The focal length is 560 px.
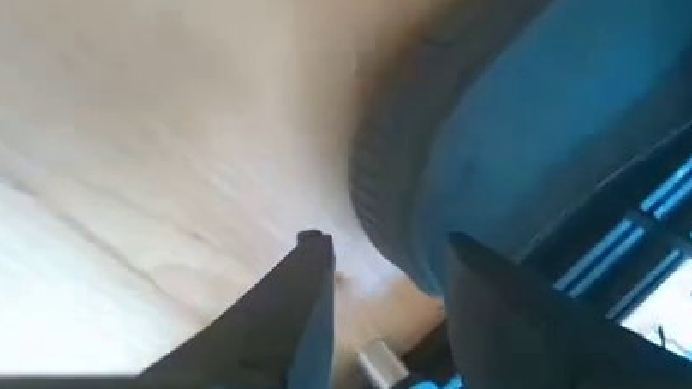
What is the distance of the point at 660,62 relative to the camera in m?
0.18

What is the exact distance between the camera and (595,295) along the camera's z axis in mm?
240

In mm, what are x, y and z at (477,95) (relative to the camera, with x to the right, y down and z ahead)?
(32, -25, 138)

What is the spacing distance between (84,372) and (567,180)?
5.96 inches

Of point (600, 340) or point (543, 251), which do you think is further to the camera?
point (543, 251)

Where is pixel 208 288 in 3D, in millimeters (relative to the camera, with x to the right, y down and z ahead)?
(-36, 25, 149)

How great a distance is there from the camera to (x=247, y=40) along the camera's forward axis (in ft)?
0.39

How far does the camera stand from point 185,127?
0.12 m

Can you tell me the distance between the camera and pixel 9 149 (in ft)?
0.35

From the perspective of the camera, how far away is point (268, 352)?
6.2cm

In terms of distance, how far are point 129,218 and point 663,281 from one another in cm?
24.6

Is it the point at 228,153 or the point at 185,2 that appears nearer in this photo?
the point at 185,2

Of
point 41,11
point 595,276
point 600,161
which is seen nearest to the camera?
point 41,11

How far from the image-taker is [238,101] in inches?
4.97

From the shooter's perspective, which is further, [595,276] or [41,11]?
[595,276]

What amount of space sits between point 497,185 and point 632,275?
0.414 feet

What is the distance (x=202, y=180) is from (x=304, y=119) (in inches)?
1.13

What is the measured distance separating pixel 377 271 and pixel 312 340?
0.11 meters

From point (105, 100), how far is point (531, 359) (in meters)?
0.09

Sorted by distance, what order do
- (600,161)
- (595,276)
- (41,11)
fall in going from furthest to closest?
(595,276) > (600,161) > (41,11)

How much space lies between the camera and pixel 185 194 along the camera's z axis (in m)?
0.13

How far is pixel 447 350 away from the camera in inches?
8.28

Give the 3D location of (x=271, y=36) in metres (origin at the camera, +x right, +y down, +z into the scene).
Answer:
(-0.017, -0.035, 0.122)
